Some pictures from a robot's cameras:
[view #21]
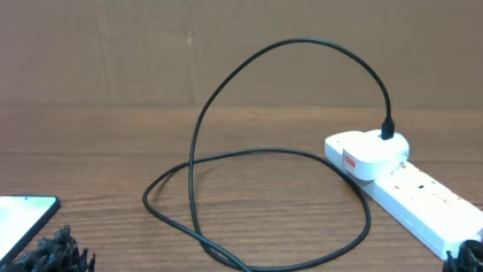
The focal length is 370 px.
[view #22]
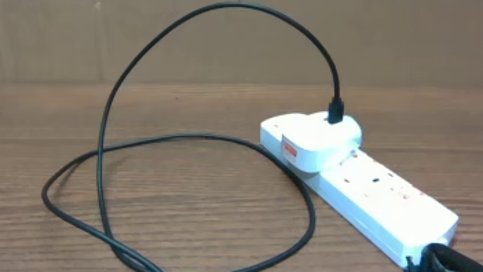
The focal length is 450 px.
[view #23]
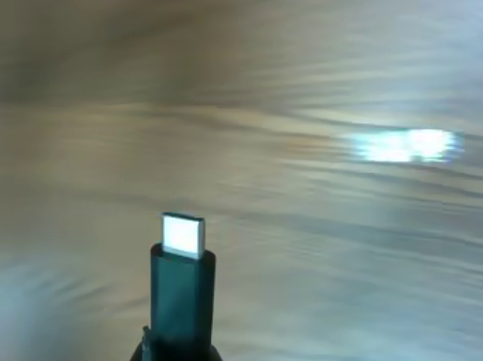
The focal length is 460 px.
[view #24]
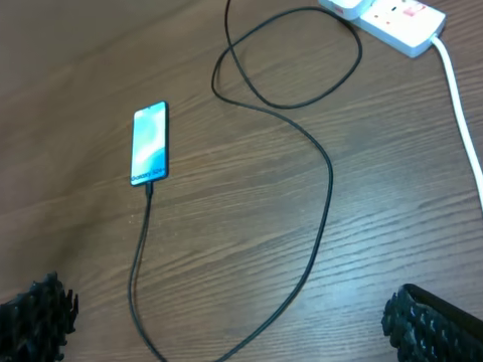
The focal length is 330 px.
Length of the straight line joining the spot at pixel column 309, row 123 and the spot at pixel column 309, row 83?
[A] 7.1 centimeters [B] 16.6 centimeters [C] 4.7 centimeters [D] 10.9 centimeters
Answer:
[A] 7.1 centimeters
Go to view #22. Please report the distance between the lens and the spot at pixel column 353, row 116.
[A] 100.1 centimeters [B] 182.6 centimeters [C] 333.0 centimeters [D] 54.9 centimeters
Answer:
[D] 54.9 centimeters
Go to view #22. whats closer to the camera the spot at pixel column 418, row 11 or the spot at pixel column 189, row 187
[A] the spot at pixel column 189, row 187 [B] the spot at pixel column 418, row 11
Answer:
[A] the spot at pixel column 189, row 187
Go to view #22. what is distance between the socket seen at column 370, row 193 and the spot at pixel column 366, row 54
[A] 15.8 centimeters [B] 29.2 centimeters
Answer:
[B] 29.2 centimeters
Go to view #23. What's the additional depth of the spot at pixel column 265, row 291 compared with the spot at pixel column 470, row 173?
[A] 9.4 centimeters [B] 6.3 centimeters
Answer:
[B] 6.3 centimeters
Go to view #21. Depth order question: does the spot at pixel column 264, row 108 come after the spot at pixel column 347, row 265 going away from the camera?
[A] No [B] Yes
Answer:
[B] Yes
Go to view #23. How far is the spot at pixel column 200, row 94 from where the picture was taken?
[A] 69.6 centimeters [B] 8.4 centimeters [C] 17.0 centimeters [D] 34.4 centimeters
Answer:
[D] 34.4 centimeters
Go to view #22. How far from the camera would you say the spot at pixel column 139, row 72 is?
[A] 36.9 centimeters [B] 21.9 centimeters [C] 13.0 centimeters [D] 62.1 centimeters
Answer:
[D] 62.1 centimeters
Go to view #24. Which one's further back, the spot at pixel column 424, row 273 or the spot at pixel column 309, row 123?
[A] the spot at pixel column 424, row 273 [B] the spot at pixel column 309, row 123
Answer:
[B] the spot at pixel column 309, row 123
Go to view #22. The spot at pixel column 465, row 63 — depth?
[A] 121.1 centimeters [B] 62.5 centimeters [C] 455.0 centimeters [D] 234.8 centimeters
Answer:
[B] 62.5 centimeters
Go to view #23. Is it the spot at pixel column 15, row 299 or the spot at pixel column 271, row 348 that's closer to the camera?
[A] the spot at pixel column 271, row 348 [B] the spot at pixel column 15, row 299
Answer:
[A] the spot at pixel column 271, row 348
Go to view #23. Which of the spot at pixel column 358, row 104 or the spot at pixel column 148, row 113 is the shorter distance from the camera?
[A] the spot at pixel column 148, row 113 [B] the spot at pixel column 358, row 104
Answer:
[B] the spot at pixel column 358, row 104
